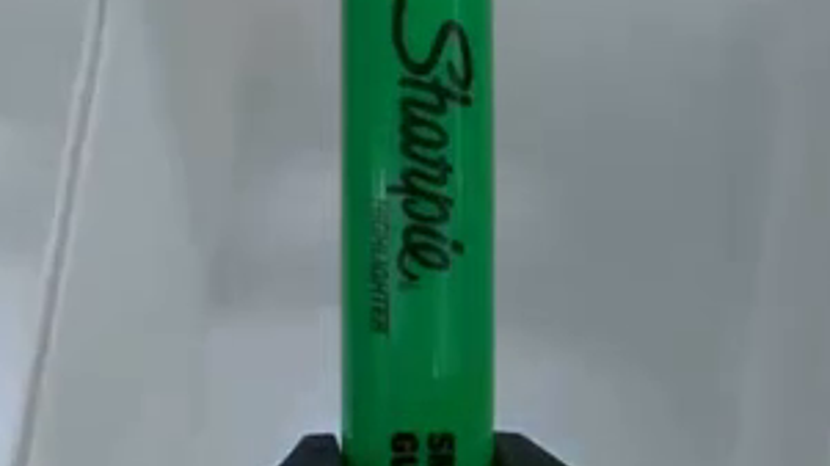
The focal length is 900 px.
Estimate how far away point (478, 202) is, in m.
0.102
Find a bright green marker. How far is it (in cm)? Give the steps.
Position in the image: (417, 180)
Edge pixels: (343, 272), (492, 272)
Span in pixels = 492 - 343 = 149 px
Actual span ≈ 1.7 cm
Distance from the camera = focal length * actual span / span in pixels = 900 * 1.7 / 149 = 10.3 cm
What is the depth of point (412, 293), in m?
0.099
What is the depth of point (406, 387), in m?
0.099
